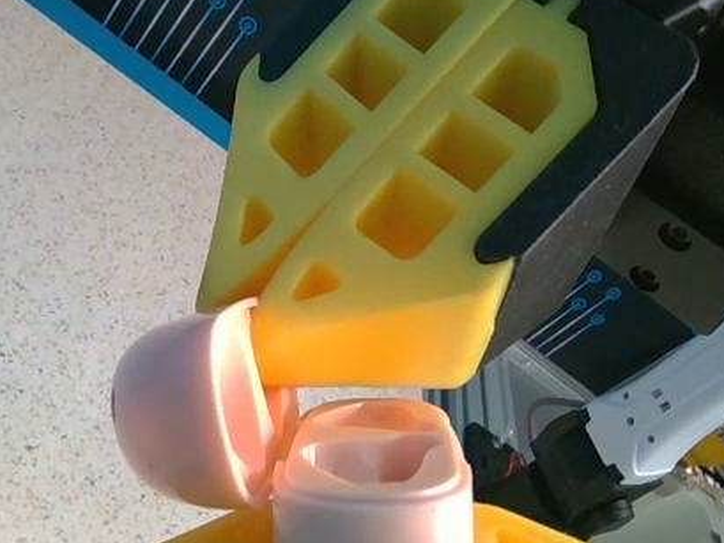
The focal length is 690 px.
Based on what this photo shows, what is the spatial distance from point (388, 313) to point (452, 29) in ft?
0.135

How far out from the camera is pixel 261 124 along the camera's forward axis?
0.325 feet

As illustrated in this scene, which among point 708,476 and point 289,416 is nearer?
point 289,416

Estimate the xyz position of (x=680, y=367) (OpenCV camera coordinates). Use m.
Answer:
(0.221, 0.066, 0.472)

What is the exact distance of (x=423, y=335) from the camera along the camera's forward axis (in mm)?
91

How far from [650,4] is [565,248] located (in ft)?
0.112

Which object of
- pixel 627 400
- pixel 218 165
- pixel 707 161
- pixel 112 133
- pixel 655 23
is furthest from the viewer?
pixel 218 165

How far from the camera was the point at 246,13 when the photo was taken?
676 millimetres

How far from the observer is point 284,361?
0.303 ft

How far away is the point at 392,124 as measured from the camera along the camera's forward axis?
94 mm

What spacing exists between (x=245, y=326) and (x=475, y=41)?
0.050 m

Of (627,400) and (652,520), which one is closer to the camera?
(627,400)

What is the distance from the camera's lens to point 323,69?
0.326ft

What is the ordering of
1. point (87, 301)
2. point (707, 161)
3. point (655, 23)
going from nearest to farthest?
point (655, 23) < point (707, 161) < point (87, 301)

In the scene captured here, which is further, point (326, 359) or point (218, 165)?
point (218, 165)

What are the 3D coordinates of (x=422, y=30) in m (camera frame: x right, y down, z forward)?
(0.009, -0.036, 0.104)

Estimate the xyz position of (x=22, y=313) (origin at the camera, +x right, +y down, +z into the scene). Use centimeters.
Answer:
(-20.5, 2.6, 41.5)

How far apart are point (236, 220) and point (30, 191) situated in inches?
17.47

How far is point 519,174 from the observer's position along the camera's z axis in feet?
0.290

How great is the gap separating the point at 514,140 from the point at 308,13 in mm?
37

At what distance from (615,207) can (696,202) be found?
32 millimetres

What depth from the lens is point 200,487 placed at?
71 mm

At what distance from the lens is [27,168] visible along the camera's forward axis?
19.42 inches
